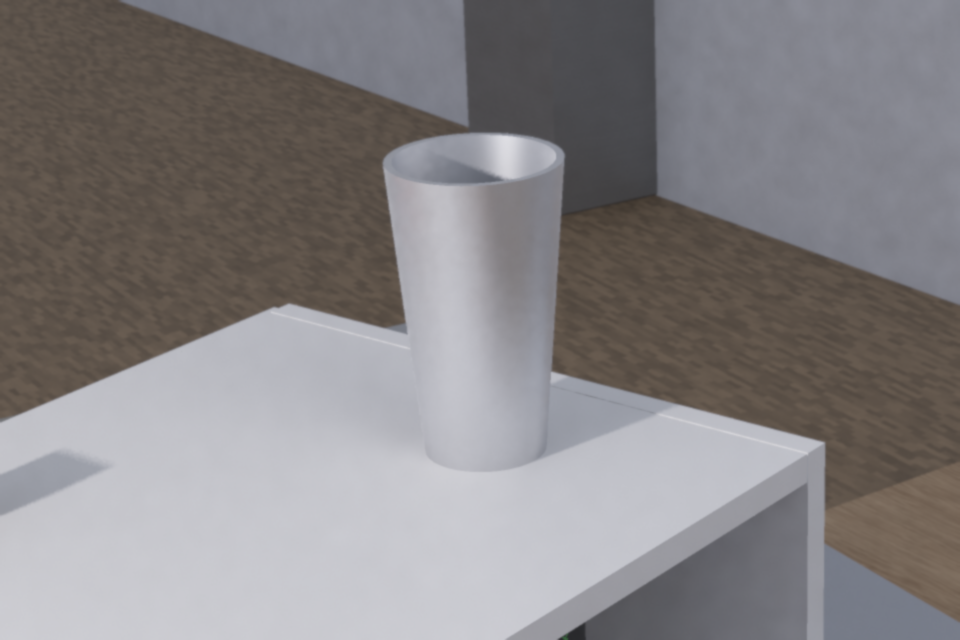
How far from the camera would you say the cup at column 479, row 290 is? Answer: about 92 centimetres
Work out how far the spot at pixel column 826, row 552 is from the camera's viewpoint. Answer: about 126 centimetres
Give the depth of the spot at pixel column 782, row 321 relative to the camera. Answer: about 364 centimetres
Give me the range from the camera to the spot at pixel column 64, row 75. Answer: about 508 centimetres
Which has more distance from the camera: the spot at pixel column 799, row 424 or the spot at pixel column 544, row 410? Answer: the spot at pixel column 799, row 424
